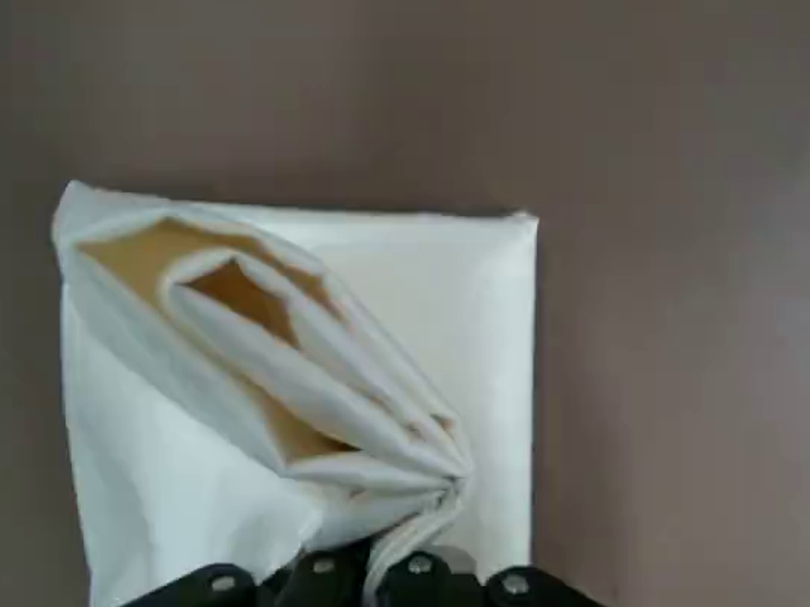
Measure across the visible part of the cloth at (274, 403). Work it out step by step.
Physical span ≈ 14.9 cm
Endpoints: (65, 399), (530, 409)
Apparent span = √((530 − 65)² + (409 − 399)²) = 465 px
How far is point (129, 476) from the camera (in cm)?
17.2
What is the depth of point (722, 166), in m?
0.197
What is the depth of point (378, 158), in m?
0.198
